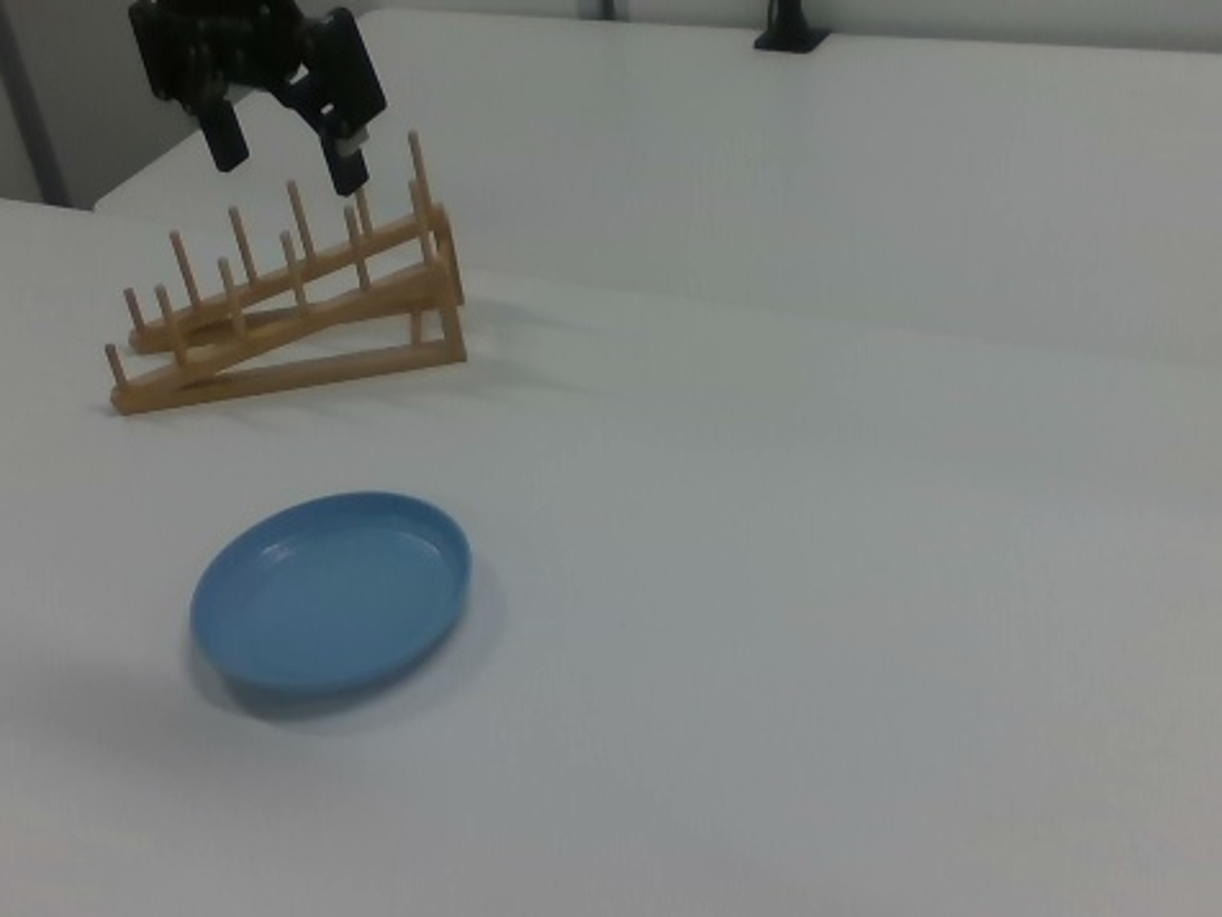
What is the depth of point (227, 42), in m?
0.824
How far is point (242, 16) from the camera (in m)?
0.805
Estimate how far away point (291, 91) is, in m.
0.814
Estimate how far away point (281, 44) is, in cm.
80.3
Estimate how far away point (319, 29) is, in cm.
78.5
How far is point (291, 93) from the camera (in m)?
0.814
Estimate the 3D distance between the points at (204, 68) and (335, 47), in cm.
9.1
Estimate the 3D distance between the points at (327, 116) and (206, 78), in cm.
7.6
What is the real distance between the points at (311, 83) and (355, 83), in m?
0.024
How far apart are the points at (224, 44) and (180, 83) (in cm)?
6.8
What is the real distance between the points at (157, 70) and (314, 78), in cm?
10.6
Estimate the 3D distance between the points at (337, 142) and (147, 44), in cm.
12.7
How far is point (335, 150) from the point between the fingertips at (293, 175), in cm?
5.7
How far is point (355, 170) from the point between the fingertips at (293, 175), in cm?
5.7
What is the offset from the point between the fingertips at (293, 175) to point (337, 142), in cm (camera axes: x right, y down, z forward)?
3.2, -1.2, -5.1
